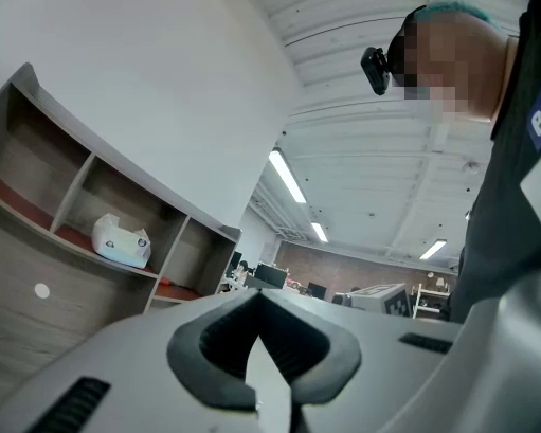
what depth is point (325, 131) at
Use metres.
Answer: roughly 1.89 m
Compared to point (390, 203), how much farther from the lens is point (324, 262) in metres?
Answer: roughly 2.72 m
Point (292, 145) closer than point (364, 127)? Reply YES or NO.
Answer: NO
how far is it point (364, 127) to point (324, 262)
Use metres.
Answer: roughly 4.59 m
From where this photo was taken, how far away is point (167, 219) in metres?
Answer: roughly 0.51 m
How far do you reckon point (167, 219) is from point (390, 203) in metres?
Answer: roughly 3.31 m
Report the depth value at point (360, 120). Use metres.
Answer: roughly 1.54 m
What is the Euclidean distance between point (325, 131) and point (360, 120) in metres?
Answer: roughly 0.46 m
